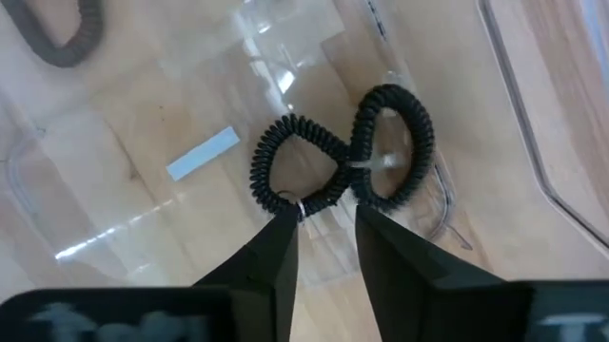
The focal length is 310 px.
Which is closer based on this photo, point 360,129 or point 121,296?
point 121,296

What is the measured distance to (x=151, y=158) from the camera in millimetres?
168

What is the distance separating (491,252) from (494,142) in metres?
0.056

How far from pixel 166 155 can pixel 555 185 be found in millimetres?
194

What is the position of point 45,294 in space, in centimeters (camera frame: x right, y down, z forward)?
(-2.8, 1.4, 3.4)

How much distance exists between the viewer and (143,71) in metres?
0.156

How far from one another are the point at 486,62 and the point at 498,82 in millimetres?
10

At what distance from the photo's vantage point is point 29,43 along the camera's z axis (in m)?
0.161

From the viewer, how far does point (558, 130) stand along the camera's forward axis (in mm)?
138

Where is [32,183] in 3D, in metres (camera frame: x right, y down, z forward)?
(-0.161, 0.009, 0.182)

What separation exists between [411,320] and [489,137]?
0.110 m

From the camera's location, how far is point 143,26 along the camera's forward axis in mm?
151

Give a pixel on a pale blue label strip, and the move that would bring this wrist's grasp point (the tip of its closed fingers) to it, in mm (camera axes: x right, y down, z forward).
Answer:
(203,153), offset (-63, -27, 53)

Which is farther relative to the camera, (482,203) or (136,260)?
(136,260)

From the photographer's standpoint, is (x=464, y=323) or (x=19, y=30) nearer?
(x=464, y=323)

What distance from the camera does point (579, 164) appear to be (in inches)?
5.52

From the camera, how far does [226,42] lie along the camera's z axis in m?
0.147

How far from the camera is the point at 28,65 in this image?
164 millimetres
